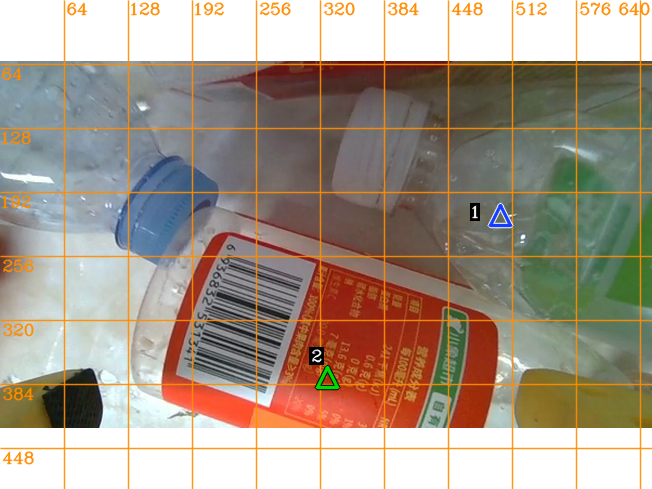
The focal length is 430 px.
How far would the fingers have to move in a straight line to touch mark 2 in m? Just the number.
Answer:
0.005
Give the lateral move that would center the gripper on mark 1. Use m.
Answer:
0.045 to the right
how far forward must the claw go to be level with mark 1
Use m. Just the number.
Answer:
0.022
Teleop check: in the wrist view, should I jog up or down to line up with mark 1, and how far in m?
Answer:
0.032 up
